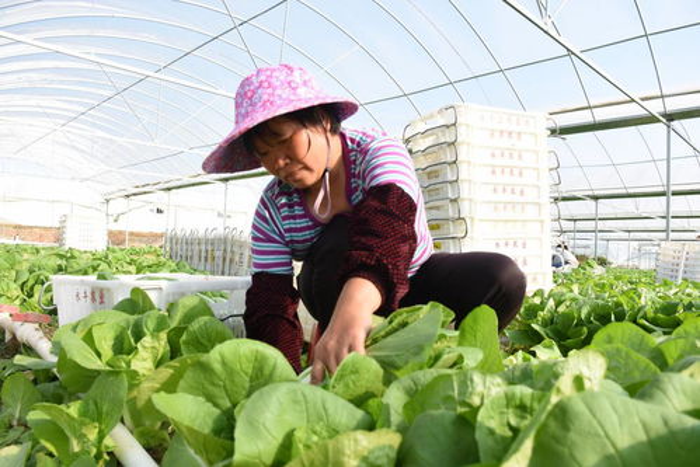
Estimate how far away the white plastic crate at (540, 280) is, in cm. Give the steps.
Edge pixels: (526, 283), (553, 283)
Real size: about 20.2 cm
Size in pixels = 553 - 526 = 27 px
Focal length: about 550 px
Distance = focal length * real size / size in pixels = 550 * 20.2 / 27 = 411.5 cm
